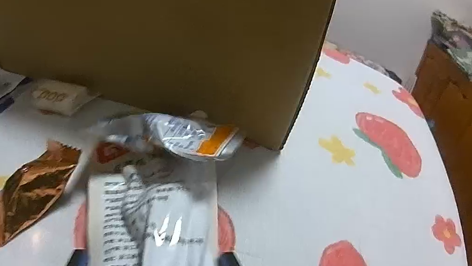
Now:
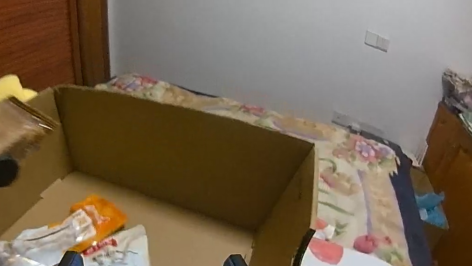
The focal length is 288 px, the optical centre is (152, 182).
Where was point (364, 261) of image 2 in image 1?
[370, 71]
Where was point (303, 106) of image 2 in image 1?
hidden
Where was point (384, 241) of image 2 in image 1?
hidden
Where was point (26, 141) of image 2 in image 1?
moved
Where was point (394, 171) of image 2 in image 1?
hidden
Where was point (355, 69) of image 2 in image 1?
[345, 0]
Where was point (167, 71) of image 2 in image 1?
out of view
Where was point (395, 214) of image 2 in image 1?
hidden
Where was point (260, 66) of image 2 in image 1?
out of view
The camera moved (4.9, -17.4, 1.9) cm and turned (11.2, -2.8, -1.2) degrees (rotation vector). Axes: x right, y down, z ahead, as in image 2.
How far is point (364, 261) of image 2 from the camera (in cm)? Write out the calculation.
Same point in image 1: (370, 71)
Lens distortion: too large to triangulate
Depth by eye ~ 25.8 cm
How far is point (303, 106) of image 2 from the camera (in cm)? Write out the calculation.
Same point in image 1: hidden, so can't triangulate
Depth by eye ~ 173.4 cm
